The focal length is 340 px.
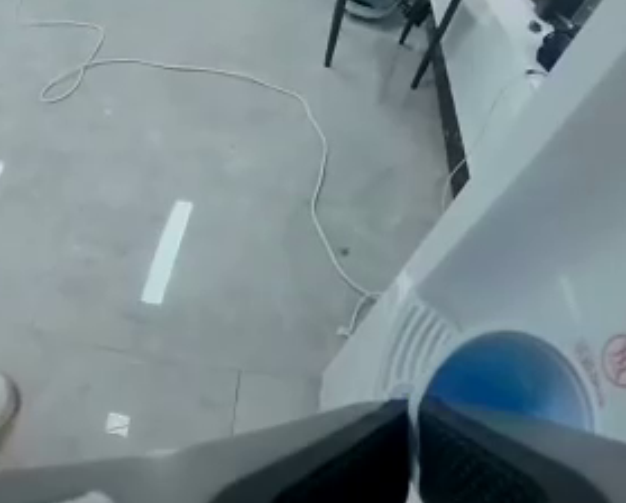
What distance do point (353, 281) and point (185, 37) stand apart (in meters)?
1.014

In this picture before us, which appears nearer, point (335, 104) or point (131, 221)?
point (131, 221)

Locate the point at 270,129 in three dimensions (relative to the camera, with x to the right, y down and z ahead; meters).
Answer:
(-0.124, -0.325, 0.905)

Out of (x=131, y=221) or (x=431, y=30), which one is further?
(x=431, y=30)

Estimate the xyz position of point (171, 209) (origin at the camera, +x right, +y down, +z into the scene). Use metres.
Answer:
(-0.308, -0.086, 0.748)

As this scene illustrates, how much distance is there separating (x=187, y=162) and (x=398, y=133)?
598mm

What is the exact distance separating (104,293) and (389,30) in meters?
1.457

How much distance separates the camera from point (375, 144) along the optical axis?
937 millimetres

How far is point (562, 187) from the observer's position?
9.3 cm

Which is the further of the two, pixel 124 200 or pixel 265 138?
pixel 265 138

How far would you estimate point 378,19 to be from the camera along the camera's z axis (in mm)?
1349

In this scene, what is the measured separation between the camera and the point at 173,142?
2.742 ft

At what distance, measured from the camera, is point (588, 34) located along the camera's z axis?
0.070 meters

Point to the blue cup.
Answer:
[496, 382]

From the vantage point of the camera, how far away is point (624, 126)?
2.60 inches

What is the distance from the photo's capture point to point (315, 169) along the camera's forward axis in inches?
33.75

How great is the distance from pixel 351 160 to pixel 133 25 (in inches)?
37.52

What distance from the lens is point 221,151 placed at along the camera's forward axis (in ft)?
2.767
